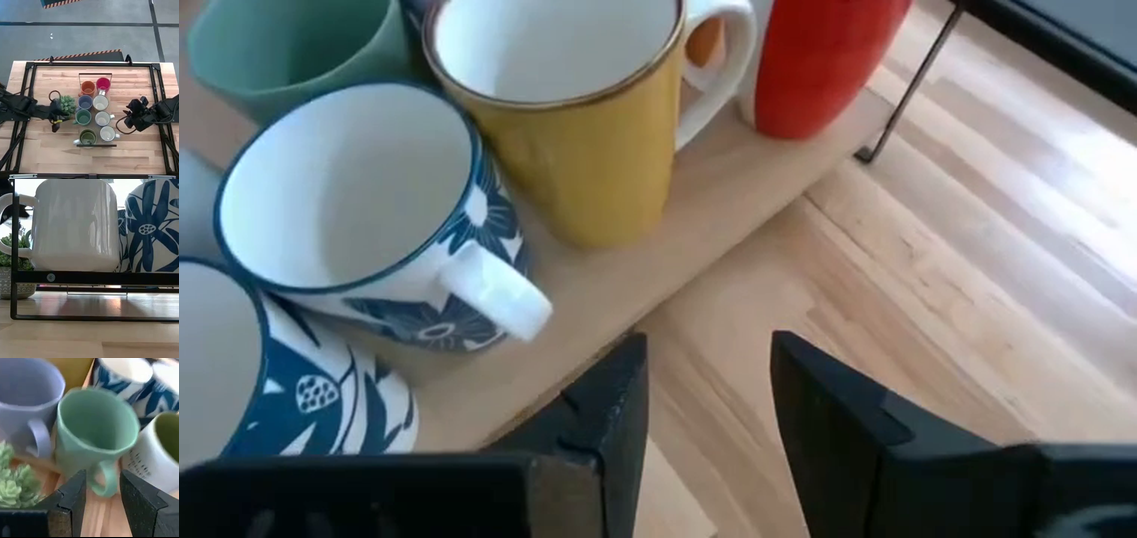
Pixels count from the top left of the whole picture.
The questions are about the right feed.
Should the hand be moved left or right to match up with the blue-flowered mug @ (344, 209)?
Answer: left
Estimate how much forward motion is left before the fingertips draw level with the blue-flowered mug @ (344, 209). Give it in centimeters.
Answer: 7.6
